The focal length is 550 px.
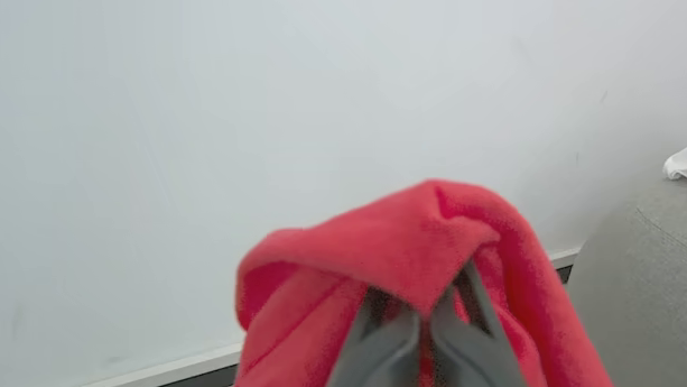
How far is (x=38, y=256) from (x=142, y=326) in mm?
153

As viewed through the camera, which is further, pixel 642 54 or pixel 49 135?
pixel 642 54

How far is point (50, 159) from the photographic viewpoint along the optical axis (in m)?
0.596

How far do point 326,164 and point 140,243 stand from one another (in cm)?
23.8

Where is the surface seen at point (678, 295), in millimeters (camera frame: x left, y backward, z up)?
(-325, -491, -99)

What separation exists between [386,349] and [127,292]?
0.673 metres

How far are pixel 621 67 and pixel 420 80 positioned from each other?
1.093 ft

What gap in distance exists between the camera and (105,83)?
0.580 metres

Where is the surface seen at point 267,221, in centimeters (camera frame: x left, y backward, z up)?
(9.4, -70.7, -3.6)

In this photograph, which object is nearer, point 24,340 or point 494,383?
point 494,383

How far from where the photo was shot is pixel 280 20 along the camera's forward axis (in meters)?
0.604

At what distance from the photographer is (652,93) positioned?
0.821m

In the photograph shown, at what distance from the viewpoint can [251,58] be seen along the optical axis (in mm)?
612

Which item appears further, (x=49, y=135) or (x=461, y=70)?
(x=461, y=70)

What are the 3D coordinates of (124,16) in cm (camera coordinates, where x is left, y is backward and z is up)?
(20.8, -55.8, 17.1)

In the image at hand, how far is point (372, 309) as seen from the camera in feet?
0.308

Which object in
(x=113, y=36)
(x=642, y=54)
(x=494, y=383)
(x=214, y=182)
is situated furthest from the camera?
(x=642, y=54)

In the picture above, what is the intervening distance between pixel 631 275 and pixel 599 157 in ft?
1.169

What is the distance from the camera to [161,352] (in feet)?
2.457

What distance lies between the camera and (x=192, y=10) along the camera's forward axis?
0.573m

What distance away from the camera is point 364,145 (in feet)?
2.308

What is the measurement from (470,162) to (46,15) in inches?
20.56

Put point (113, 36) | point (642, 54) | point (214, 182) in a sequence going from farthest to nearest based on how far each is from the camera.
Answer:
point (642, 54), point (214, 182), point (113, 36)
